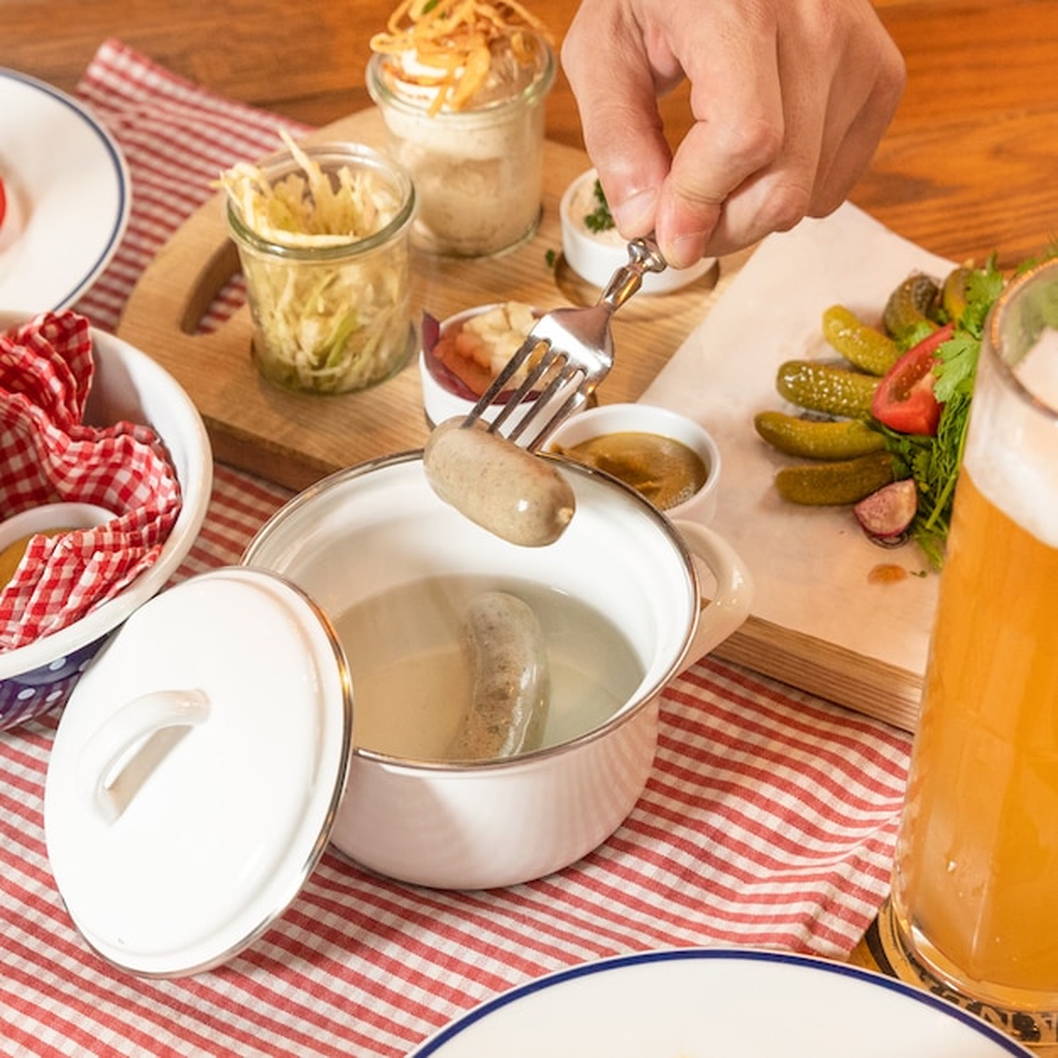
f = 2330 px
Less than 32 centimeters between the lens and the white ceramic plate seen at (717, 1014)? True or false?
false
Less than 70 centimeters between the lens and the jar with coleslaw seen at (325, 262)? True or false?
false
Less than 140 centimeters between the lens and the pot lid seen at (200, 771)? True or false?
true
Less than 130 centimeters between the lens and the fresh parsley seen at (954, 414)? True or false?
true
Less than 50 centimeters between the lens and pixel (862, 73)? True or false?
false
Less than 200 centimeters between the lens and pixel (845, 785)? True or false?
true
